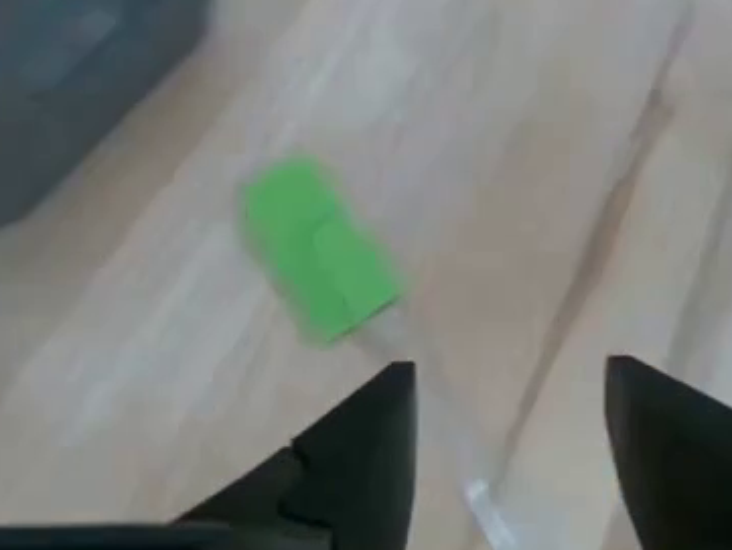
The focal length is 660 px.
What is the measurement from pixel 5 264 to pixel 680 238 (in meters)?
0.236

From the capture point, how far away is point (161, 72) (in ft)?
0.728

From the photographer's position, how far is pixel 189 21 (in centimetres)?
22.0

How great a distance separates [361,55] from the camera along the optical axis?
24.5cm

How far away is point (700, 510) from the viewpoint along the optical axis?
0.231 feet

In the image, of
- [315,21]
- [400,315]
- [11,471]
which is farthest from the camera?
[315,21]

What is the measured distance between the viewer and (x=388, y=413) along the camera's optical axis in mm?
84

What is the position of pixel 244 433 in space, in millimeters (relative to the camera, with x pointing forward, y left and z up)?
(200, 35, -47)

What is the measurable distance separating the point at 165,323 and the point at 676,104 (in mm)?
226

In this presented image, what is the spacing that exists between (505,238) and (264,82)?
0.333 feet

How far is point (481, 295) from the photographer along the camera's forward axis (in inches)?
8.98

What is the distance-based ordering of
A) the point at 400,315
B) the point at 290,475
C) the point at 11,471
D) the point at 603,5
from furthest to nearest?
the point at 603,5
the point at 400,315
the point at 11,471
the point at 290,475

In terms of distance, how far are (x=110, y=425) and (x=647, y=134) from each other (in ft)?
0.746

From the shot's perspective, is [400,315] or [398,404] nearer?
[398,404]

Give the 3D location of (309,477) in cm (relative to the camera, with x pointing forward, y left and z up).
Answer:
(6.8, 0.6, -2.1)

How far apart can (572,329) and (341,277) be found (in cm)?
8.7

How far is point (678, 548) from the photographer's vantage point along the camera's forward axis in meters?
0.076

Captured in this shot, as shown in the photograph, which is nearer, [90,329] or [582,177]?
[90,329]

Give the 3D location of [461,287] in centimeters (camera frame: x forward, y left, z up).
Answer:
(22.7, -3.4, -0.4)

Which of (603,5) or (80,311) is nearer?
(80,311)

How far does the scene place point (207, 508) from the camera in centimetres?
6.4

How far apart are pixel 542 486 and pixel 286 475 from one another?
0.167 m

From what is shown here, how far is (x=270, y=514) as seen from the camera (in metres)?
0.061
